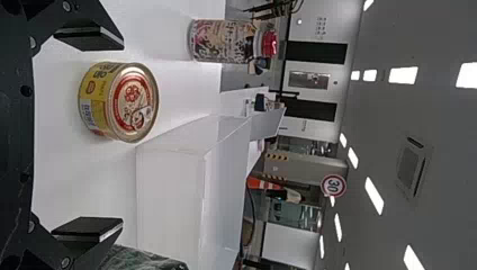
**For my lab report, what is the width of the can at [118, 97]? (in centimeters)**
That'd be about 8.1 cm.

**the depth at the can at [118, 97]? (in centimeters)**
Somewhere near 21.5 cm.

